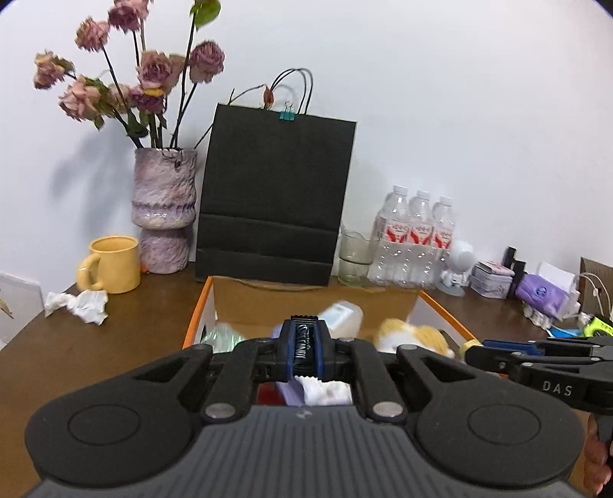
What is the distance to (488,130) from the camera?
0.587 m

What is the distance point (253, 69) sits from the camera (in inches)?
19.67

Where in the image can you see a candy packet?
(305, 344)

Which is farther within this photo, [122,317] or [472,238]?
[472,238]

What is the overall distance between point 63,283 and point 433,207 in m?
1.012

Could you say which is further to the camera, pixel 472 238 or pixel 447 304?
pixel 472 238

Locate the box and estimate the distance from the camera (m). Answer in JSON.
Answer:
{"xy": [390, 302], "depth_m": 0.433}

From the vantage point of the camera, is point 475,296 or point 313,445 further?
point 475,296

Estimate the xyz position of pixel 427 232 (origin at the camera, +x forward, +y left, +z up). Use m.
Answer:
(0.603, -0.276, 0.054)

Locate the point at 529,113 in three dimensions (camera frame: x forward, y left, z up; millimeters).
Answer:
(575, -669, 427)

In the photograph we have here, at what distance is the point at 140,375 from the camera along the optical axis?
70 mm

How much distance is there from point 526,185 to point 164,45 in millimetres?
1025

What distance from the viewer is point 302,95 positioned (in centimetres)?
53.2

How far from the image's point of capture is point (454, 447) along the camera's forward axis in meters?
0.042

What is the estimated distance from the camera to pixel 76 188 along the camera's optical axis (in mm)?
527

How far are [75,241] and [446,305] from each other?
0.924 m

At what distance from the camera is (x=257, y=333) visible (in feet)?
1.267

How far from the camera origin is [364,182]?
609mm

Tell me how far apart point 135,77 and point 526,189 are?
1.080 meters
